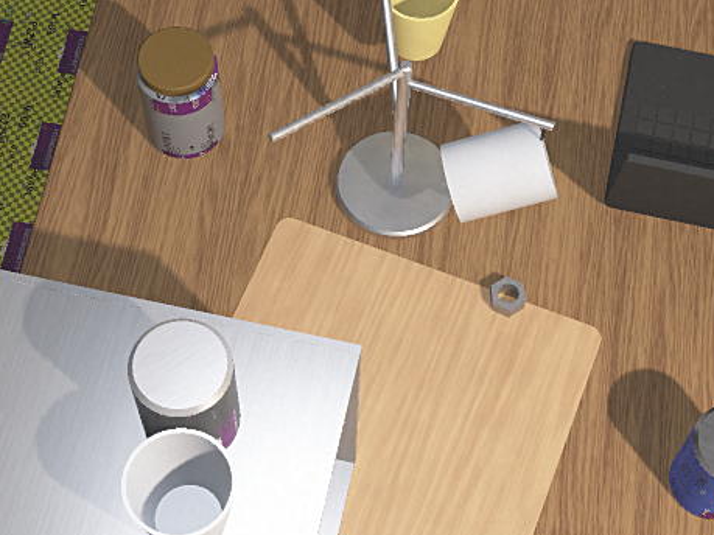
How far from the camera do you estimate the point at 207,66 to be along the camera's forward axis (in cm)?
145.5

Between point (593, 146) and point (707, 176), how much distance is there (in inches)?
9.46

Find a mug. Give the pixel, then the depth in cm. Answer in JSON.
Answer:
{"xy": [498, 171], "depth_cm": 137.2}

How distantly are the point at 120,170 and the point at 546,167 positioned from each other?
45.6 cm

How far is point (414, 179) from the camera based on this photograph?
154.0 centimetres

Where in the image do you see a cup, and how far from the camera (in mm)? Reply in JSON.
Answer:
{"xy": [181, 490], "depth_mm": 1123}

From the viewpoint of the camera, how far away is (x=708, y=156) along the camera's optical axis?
1559 mm

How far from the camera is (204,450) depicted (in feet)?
3.518

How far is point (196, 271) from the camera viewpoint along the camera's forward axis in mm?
1505

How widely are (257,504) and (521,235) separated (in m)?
0.515

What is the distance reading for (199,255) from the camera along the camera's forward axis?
1513 millimetres

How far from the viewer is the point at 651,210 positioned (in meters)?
1.519

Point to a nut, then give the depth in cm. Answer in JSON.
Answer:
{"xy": [512, 288], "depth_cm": 149.2}

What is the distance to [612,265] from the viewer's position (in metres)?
1.516

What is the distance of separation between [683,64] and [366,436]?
0.535m

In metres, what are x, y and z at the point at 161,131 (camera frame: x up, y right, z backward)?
(0.137, -0.197, -1.516)

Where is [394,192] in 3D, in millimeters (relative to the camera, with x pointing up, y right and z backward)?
(76, 38, -1533)
